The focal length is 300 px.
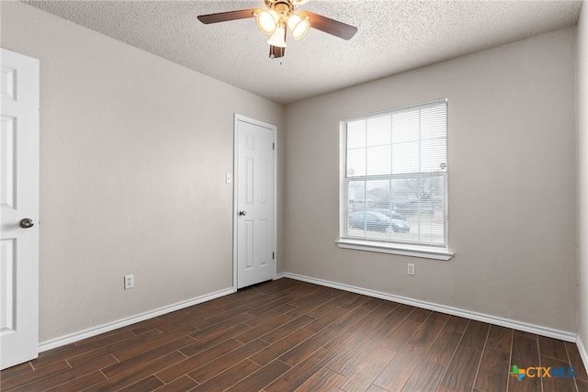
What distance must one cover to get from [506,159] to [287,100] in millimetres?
2795

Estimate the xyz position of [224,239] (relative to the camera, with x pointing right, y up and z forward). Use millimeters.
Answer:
(-848, -528, 3613)

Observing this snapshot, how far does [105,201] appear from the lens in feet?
8.52

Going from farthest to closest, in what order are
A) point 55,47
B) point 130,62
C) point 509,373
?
point 130,62, point 55,47, point 509,373

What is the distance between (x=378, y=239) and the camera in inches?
140

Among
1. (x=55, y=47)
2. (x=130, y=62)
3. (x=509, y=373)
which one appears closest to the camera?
(x=509, y=373)

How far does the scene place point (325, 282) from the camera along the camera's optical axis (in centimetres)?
397

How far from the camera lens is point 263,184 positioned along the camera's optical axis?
13.5ft

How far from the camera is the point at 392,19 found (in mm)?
2338

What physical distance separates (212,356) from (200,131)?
230cm

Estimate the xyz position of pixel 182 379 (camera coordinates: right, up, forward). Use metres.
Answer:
(-0.71, -1.17, 1.88)

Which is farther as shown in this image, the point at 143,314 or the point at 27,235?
the point at 143,314

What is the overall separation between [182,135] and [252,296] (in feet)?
6.62

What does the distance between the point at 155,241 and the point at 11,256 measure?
1071 millimetres

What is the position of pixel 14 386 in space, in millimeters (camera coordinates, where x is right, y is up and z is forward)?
(-1709, -1162, 1805)

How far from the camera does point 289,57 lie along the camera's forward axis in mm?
2980

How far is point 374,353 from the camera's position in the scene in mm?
2199

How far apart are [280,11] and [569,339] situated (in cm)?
332

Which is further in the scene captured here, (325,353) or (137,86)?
(137,86)

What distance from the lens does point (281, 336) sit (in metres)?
2.48

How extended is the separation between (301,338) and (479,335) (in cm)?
149

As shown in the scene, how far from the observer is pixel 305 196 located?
4.22 m

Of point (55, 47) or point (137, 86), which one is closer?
point (55, 47)
